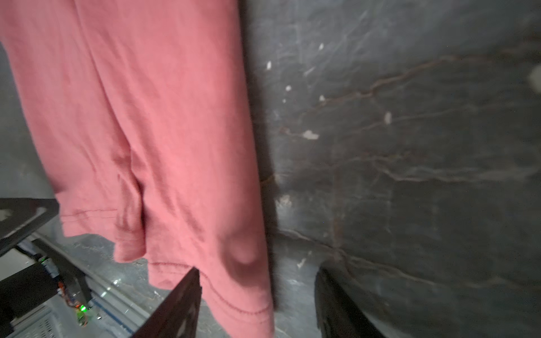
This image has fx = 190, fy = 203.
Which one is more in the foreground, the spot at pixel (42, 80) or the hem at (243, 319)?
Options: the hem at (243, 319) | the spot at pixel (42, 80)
the hem at (243, 319)
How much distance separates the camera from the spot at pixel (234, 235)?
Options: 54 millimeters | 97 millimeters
97 millimeters
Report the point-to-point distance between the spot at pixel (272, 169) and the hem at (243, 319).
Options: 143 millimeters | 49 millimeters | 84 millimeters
84 millimeters
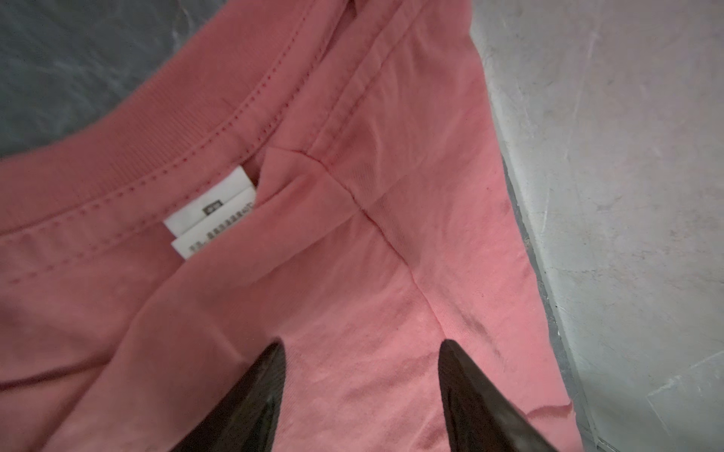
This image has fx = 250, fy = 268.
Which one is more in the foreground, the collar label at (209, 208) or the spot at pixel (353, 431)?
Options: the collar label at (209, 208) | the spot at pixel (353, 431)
the collar label at (209, 208)
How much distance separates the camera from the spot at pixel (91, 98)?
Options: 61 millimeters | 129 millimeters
61 millimeters
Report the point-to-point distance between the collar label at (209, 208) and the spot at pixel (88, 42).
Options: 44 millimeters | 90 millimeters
44 millimeters
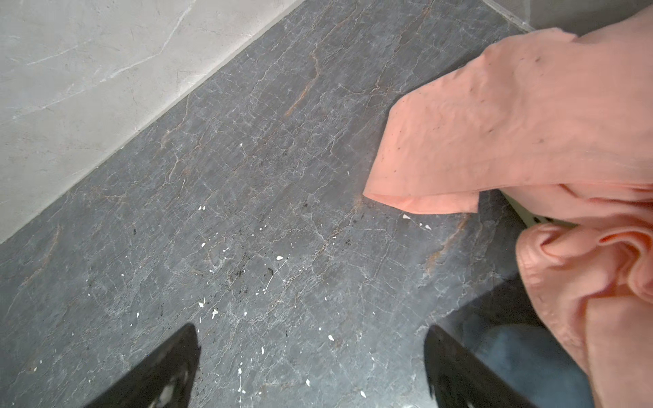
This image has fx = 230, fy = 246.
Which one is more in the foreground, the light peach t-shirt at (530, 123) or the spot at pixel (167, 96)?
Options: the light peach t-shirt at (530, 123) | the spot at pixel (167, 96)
the light peach t-shirt at (530, 123)
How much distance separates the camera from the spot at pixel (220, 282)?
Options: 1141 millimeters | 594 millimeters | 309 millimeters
309 millimeters
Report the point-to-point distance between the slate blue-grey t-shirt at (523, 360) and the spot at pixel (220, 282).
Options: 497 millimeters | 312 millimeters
312 millimeters
